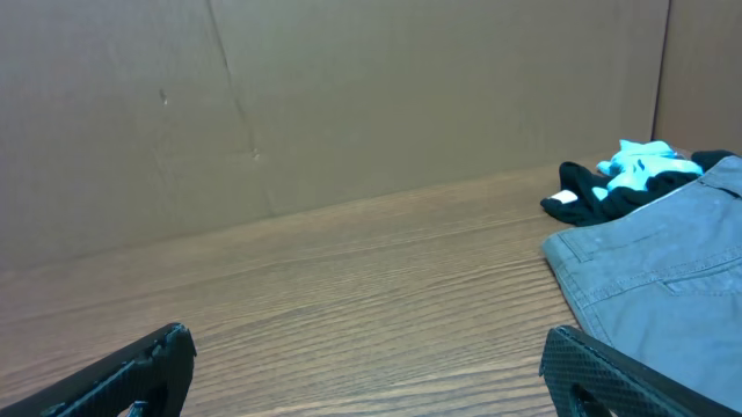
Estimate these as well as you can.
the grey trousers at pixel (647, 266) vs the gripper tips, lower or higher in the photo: higher
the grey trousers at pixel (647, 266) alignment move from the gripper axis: 24 centimeters to the right, 11 centimeters down
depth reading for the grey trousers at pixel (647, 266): 32 centimeters
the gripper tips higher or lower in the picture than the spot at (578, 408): higher
